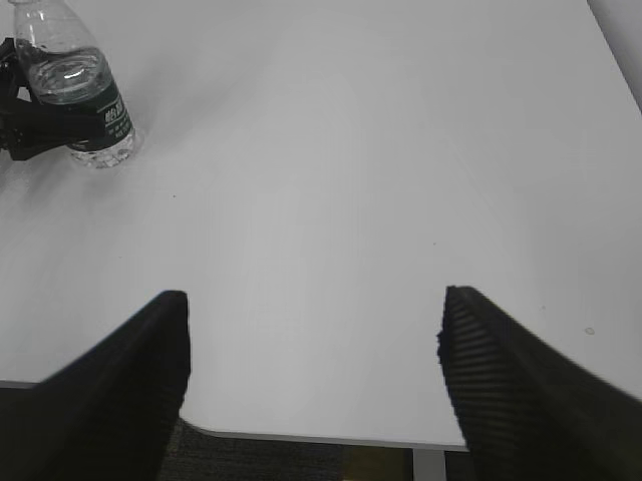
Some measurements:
Question: Estimate the left/right move needed to align the gripper with the bottle.
A: right by 18.5 cm
B: left by 18.5 cm
Answer: B

Question: Compute the distance along the gripper's forward axis from the finger tips to the bottle.
A: 29.1 cm
B: 14.0 cm
C: 60.8 cm
D: 126.7 cm
Answer: A

Question: Along the hand's up/down axis, how far is the bottle from the gripper's pointing line?
A: up by 3.1 cm
B: down by 3.1 cm
Answer: A

